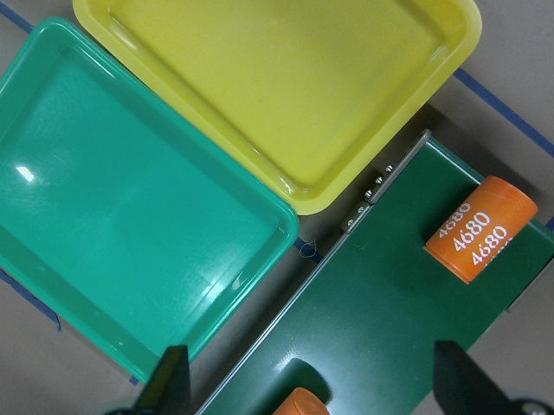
Give an estimate of the distance between the point at column 455, row 157 and the point at column 215, row 15. (Unit: inches) Tell me briefly. Roughly 10.8 inches.
In terms of depth, which comes first from the camera: the point at column 215, row 15 or the point at column 455, row 157? Answer in a sentence. The point at column 455, row 157 is the nearer one.
Which is closer to where the photo was taken from, the point at column 403, row 379 or the point at column 84, row 236? Answer in a sentence. The point at column 403, row 379 is closer to the camera.
farther from camera: the point at column 416, row 166 or the point at column 38, row 398? Answer in a sentence. The point at column 38, row 398 is more distant.
